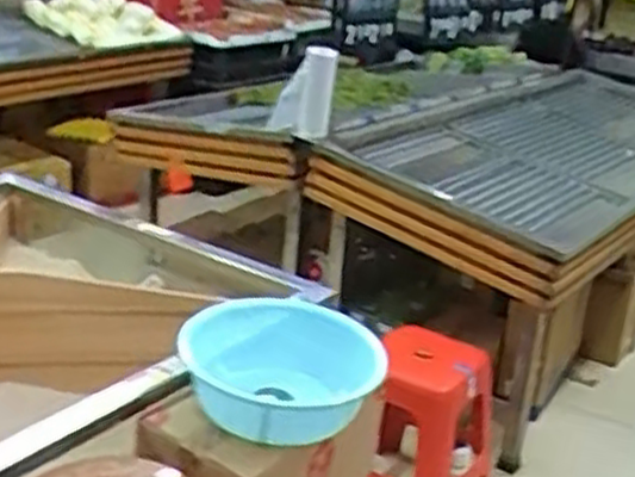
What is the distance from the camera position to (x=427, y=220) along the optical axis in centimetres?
255.0

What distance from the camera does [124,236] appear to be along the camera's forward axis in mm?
2095

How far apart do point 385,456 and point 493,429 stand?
0.347 meters

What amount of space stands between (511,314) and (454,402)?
0.701 metres

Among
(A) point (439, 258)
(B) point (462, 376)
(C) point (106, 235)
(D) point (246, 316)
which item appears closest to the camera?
(D) point (246, 316)

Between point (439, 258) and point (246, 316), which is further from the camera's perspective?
point (439, 258)

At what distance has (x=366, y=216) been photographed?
2.819m

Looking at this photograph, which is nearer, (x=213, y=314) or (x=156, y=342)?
(x=213, y=314)

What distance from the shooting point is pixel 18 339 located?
1785 mm

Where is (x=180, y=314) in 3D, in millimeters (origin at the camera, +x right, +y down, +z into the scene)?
(-257, 142, 1741)

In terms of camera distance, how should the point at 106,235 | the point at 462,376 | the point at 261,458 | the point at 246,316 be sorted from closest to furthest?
the point at 261,458
the point at 246,316
the point at 106,235
the point at 462,376

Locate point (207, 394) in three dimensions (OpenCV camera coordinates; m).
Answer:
(-0.163, 0.232, 1.382)

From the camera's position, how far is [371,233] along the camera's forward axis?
2.919m

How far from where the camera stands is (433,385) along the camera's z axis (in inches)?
96.61

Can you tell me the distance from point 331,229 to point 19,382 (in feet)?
4.406

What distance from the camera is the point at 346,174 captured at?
8.390ft

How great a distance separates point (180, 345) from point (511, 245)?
1.277 m

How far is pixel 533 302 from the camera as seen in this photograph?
8.975 ft

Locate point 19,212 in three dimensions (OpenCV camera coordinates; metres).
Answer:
(-0.716, -0.062, 2.247)

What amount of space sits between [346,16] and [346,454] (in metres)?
1.588

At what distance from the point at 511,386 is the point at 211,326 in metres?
1.689

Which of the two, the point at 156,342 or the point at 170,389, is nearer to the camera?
the point at 170,389

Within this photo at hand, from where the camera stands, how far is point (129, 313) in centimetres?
175.5
